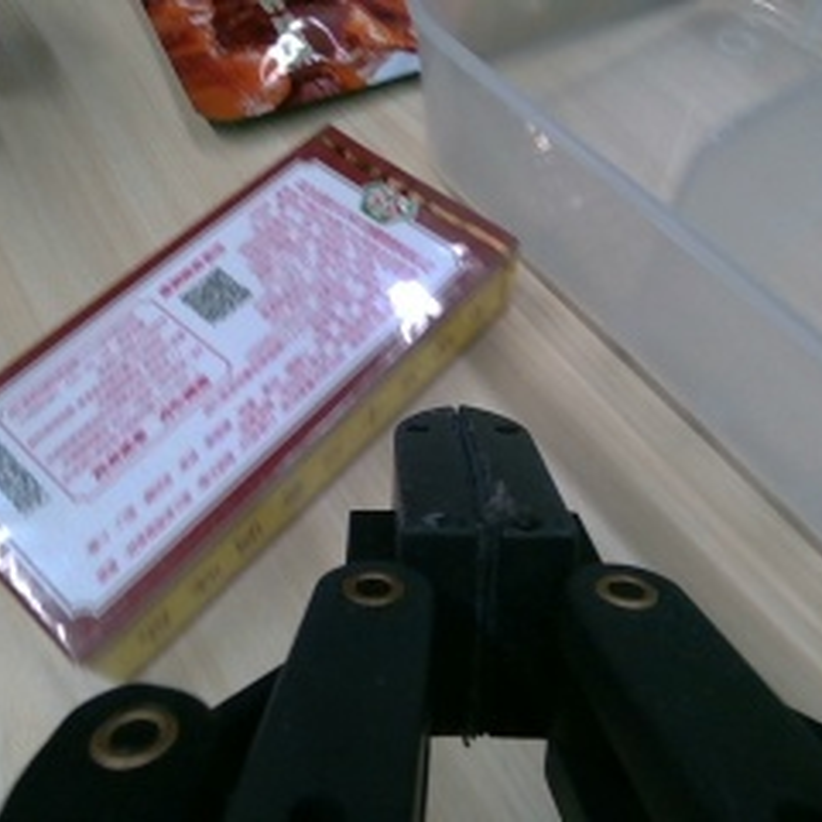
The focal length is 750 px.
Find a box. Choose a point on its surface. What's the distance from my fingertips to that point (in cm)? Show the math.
Where the fingertips would meet: pixel (438, 454), depth ≈ 11.2 cm
Box: pixel (203, 368), depth ≈ 14.9 cm
Forward = object depth − fingertip depth = 14.9 − 11.2 = 3.7 cm
Right of the fingertips ≈ -4.4 cm
Down from the fingertips ≈ -1.5 cm
Distance = √(forward² + right² + down²) = √(3.7² + (-4.4)² + (-1.5)²) = 5.9 cm
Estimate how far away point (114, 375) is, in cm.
14.8
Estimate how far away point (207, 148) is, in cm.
21.3
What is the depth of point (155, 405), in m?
0.144
